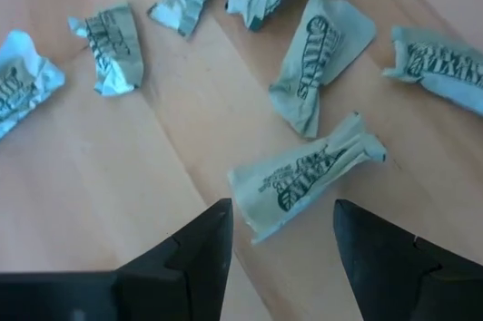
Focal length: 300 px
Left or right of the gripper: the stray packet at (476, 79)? To reach the stray packet at (476, 79), the hand has to go right.
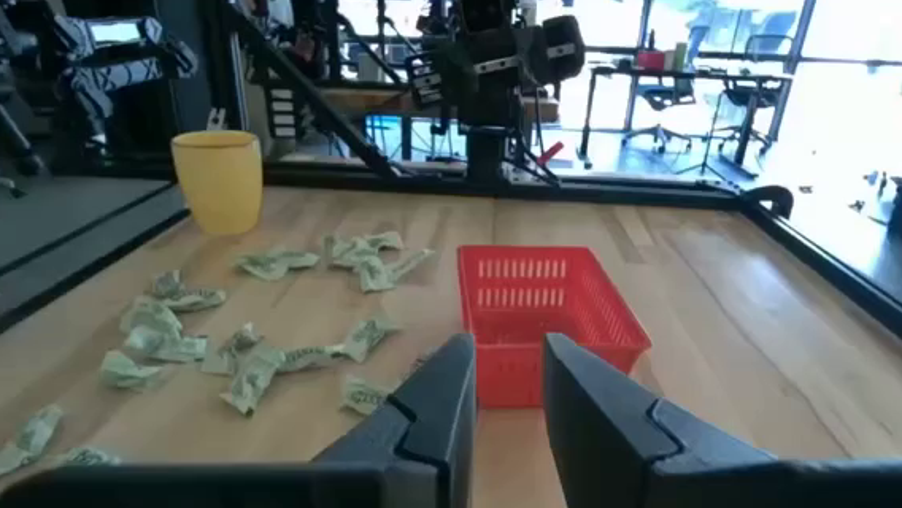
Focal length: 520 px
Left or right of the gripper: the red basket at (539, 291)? To reach the red basket at (539, 291), the hand has to go right.
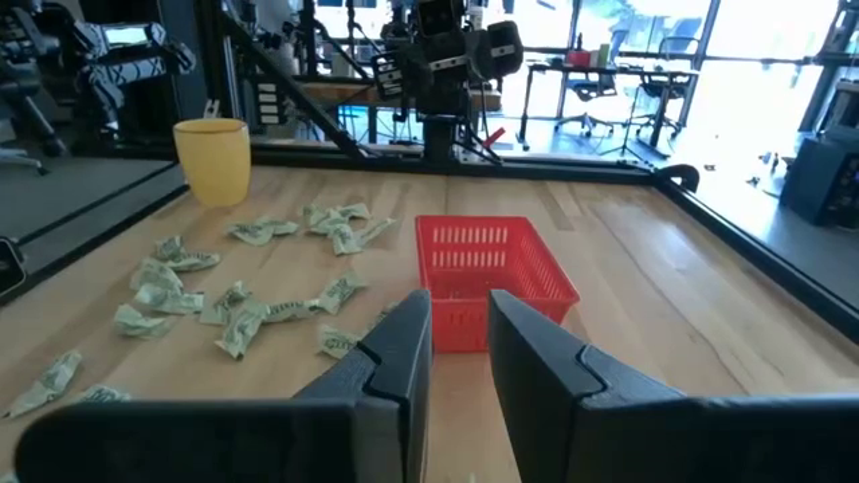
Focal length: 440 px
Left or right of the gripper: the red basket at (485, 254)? To reach the red basket at (485, 254), the hand has to go right.
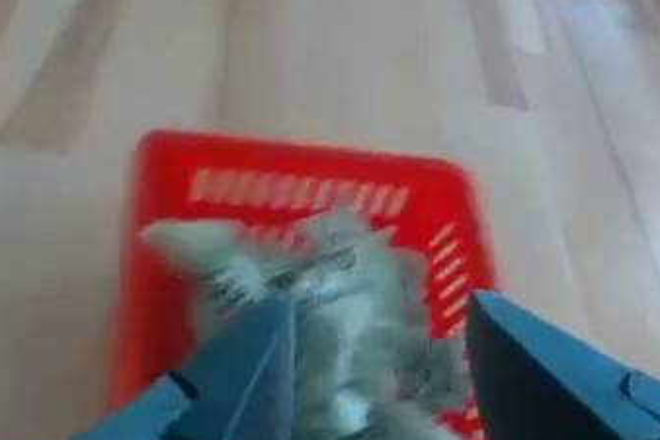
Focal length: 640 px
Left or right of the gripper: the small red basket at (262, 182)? To reach the small red basket at (262, 182), the hand has to go left.
